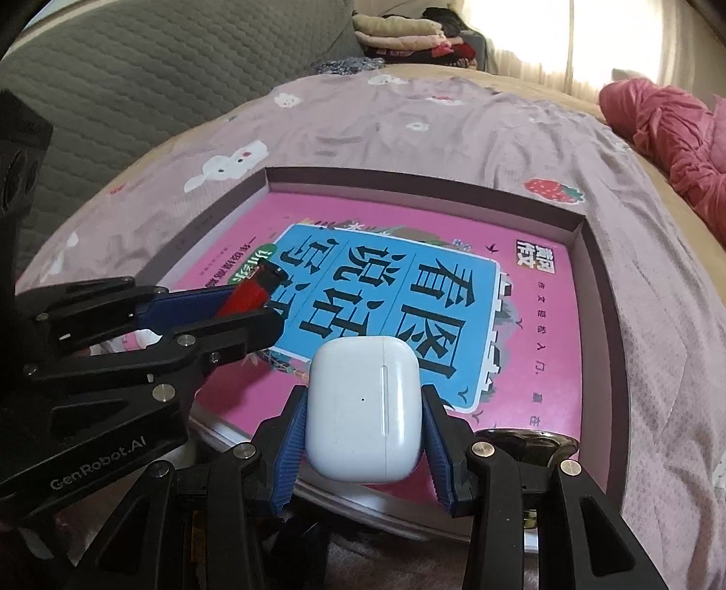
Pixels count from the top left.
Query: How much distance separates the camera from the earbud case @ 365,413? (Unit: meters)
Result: Close to 0.096 meters.
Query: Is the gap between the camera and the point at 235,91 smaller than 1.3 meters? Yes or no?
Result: yes
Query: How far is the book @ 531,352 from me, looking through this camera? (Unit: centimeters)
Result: It's 14.2 centimeters away.
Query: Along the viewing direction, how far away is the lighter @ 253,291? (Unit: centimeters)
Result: Depth: 12.8 centimeters.
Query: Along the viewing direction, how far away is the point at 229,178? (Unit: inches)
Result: I'd estimate 13.3 inches.
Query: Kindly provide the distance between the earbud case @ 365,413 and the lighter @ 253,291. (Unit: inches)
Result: It comes to 2.8 inches.
